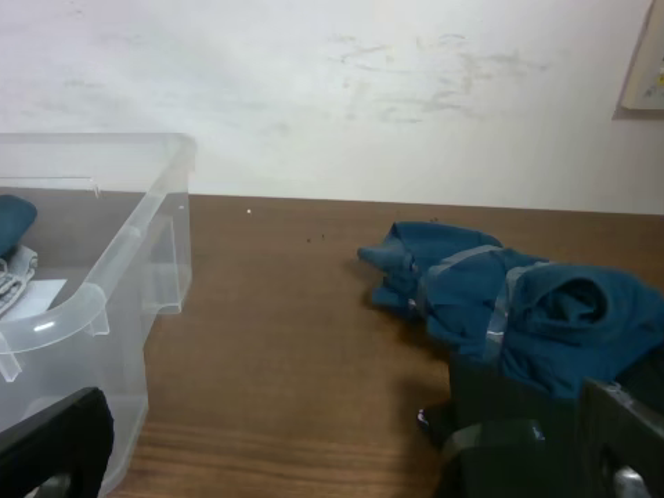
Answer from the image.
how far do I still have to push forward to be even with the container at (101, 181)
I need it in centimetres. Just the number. 31.5
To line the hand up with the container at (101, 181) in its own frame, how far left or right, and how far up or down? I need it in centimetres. 20.1 left / 4.2 down
